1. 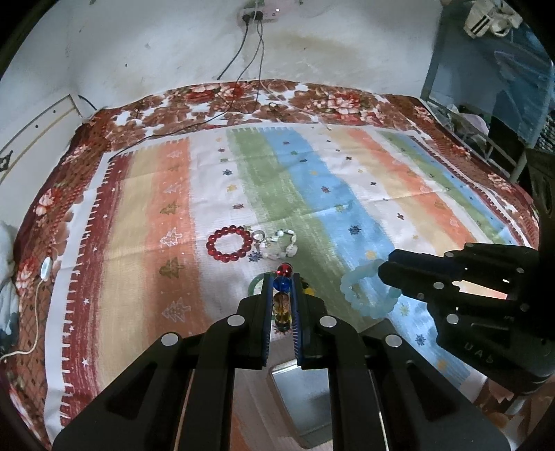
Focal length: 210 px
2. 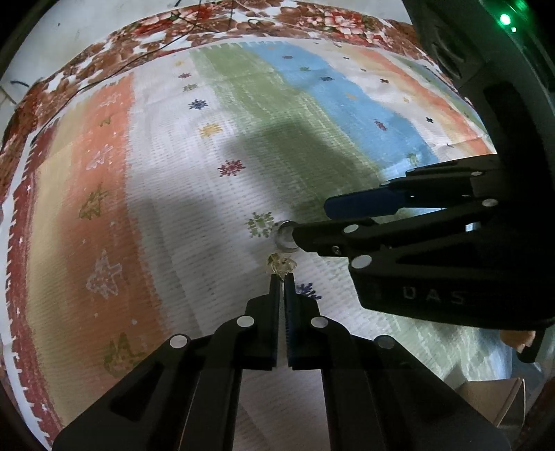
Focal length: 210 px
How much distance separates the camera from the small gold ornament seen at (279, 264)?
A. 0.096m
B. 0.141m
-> B
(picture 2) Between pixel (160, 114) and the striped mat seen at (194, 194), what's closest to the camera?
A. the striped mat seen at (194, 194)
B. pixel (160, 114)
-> A
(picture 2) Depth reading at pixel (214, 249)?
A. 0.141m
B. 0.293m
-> A
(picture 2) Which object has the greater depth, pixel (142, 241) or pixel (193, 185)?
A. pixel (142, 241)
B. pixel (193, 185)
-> B
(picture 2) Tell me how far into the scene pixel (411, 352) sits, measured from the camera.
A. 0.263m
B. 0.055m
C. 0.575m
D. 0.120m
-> D
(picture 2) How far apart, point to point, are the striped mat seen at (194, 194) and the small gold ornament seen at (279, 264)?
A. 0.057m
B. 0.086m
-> B
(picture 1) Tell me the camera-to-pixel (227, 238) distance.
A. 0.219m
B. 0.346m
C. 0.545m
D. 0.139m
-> B
